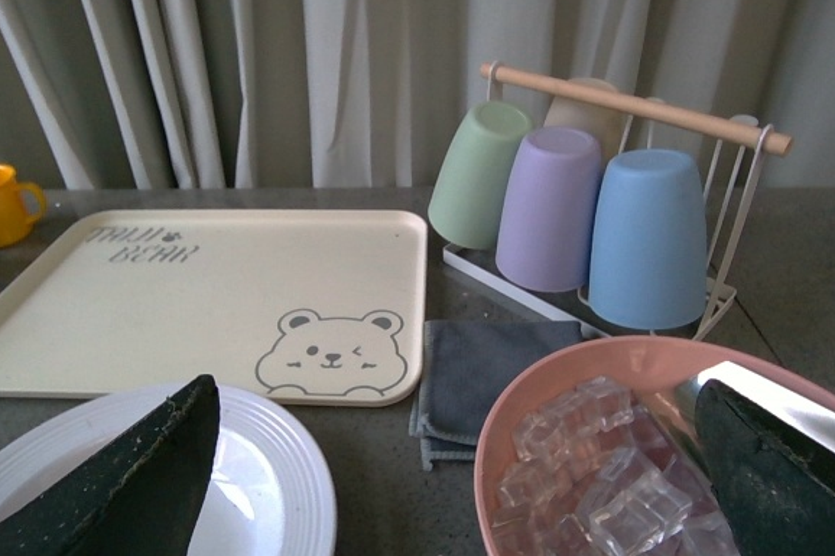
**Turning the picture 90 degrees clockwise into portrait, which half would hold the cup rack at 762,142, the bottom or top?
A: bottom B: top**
A

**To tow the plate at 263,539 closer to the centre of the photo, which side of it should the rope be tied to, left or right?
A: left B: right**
B

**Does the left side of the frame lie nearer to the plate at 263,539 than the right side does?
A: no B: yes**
B

